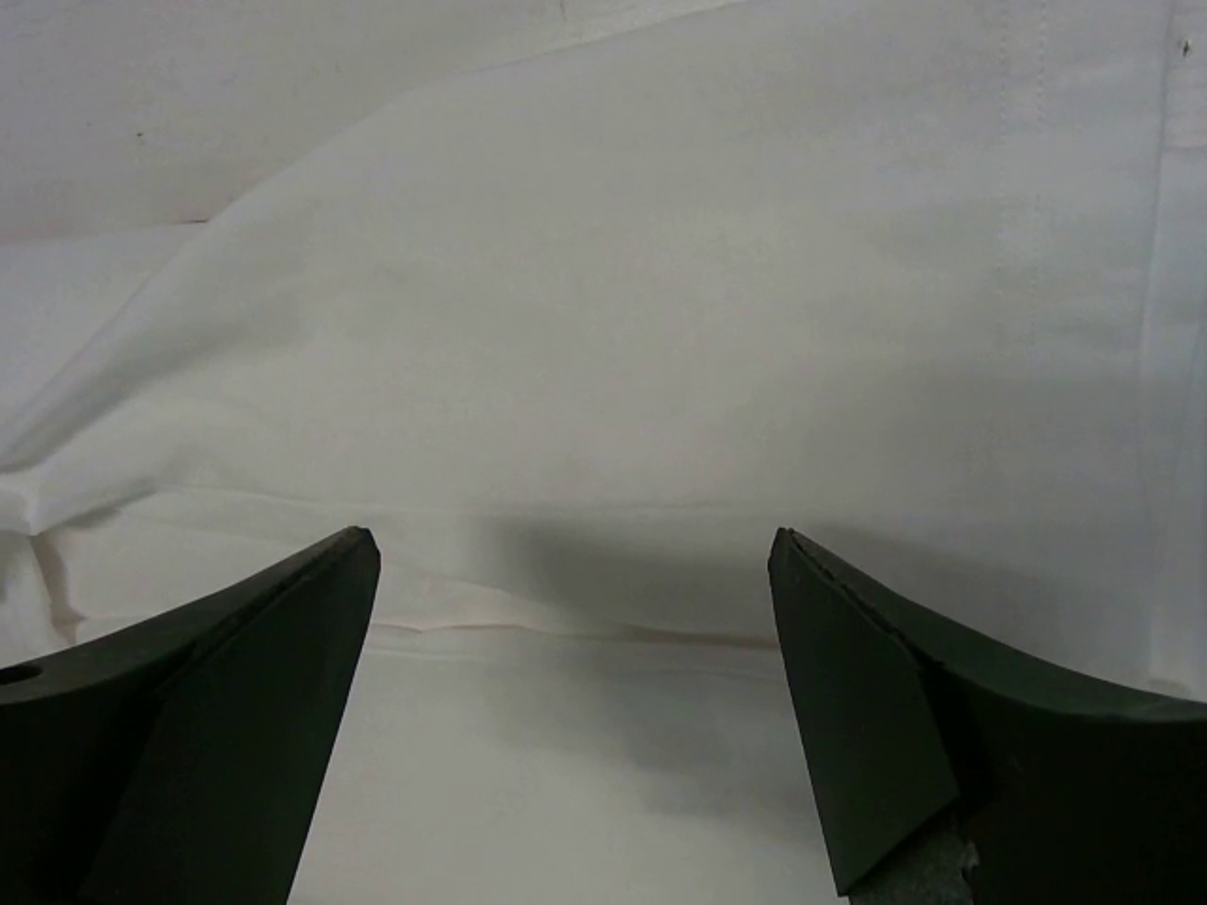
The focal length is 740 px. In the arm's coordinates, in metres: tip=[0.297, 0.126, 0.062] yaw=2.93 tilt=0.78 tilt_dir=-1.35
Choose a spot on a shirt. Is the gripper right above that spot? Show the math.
Shirt: pixel (566, 623)
Going straight down, the gripper lands at: (650, 495)
Gap right in the picture ≈ -0.024 m
Gap up in the picture ≈ -0.039 m
Picture right, in the arm's axes = (cos(yaw), sin(yaw)) = (cos(2.93), sin(2.93)) = (-0.978, 0.210)
Picture up, in the arm's axes = (-sin(yaw), cos(yaw)) = (-0.210, -0.978)
Move = gap right · picture right + gap up · picture up = -0.024 · (-0.978, 0.210) + (-0.039) · (-0.210, -0.978) = (0.032, 0.033) m
Goal = tip + move = (0.297, 0.126) + (0.032, 0.033) = (0.329, 0.159) m
Length of the move = √(0.032² + 0.033²) = 0.046 m
Lined up (within 0.02 m)? 0.046 ≥ 0.02, so no
